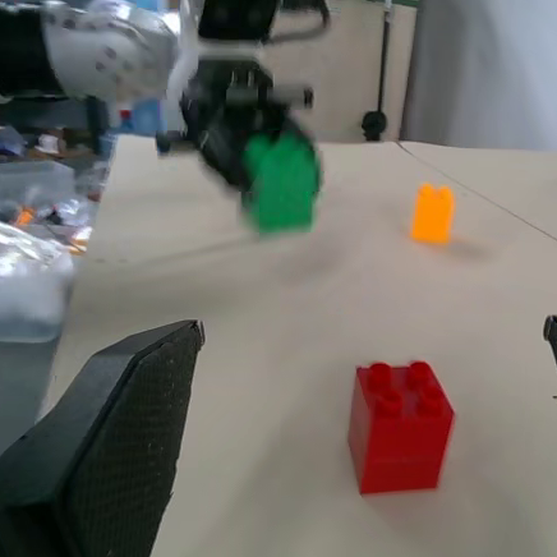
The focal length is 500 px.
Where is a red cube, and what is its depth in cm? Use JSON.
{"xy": [399, 426], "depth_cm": 17.7}
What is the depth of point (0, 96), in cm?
33.1
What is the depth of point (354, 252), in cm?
39.9
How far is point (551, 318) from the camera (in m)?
0.10
